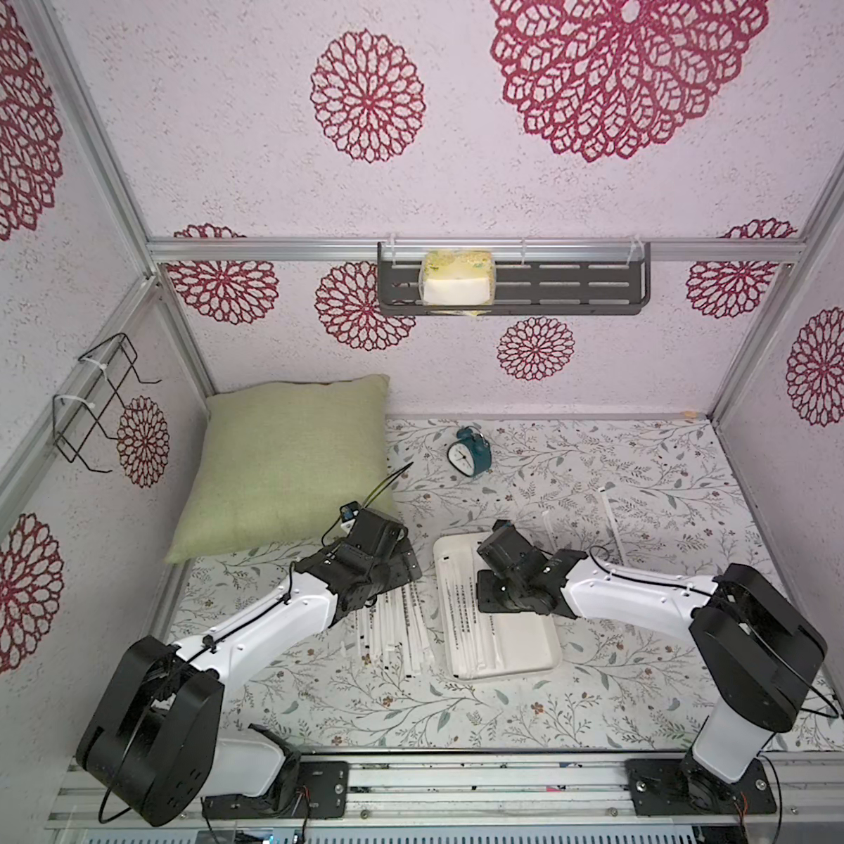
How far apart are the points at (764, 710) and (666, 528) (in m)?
0.600
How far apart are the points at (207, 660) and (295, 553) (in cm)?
56.0
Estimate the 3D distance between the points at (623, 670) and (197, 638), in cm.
67.6
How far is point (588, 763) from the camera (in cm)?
79.2
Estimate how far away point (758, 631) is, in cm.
51.7
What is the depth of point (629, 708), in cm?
83.0
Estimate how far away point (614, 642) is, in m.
0.902
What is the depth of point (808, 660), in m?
0.482
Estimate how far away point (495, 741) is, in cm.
80.1
